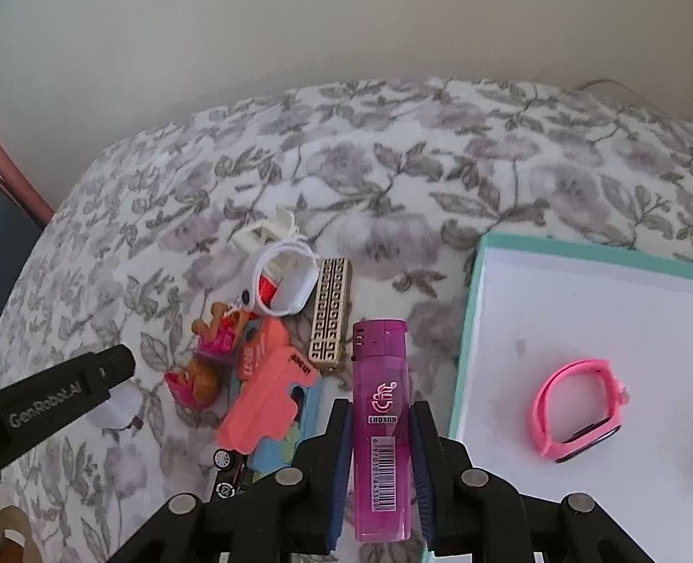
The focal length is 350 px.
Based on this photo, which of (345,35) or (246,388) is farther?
(345,35)

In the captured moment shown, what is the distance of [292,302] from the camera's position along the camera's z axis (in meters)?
0.242

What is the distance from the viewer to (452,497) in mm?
66

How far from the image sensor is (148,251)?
0.340m

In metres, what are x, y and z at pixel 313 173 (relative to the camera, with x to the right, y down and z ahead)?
(-0.034, -0.108, 0.340)

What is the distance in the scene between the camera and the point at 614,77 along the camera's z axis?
0.307 metres

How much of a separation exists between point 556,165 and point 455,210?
0.113 metres

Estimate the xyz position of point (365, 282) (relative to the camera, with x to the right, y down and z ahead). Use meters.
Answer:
(0.014, 0.001, 0.258)

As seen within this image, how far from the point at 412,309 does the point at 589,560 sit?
0.201 meters

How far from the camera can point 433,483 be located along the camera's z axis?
7.1 centimetres

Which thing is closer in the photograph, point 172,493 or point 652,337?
point 652,337

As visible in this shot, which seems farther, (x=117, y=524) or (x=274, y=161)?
(x=274, y=161)

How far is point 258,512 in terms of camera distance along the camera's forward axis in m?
0.060

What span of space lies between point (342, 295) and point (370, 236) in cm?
5.6

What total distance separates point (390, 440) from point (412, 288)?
0.147 m

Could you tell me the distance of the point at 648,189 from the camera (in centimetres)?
22.9

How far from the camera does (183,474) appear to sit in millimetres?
213

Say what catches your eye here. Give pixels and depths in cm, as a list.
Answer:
- white clip (284, 221): 28.1 cm
- coral block (265, 401): 18.0 cm
- plain cream wall (371, 18): 37.7 cm
- magenta lighter (381, 430): 11.1 cm
- pink wristband (577, 413): 16.4 cm
- gold patterned bar (331, 333): 22.7 cm
